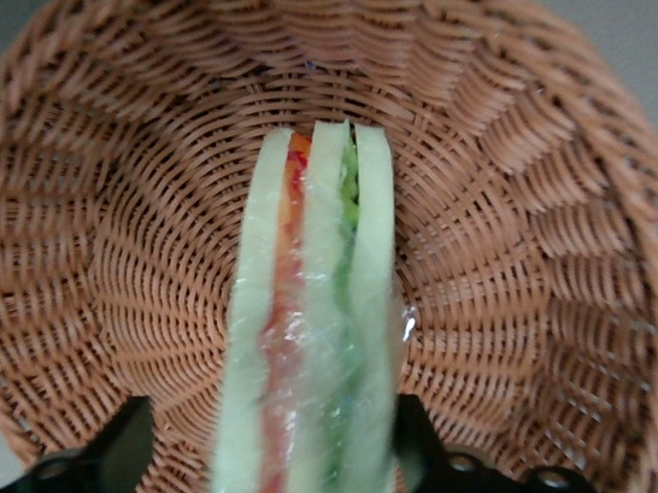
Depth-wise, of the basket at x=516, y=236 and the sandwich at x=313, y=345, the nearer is the sandwich.
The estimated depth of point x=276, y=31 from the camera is 17 centimetres.
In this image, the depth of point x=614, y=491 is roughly 17 centimetres.
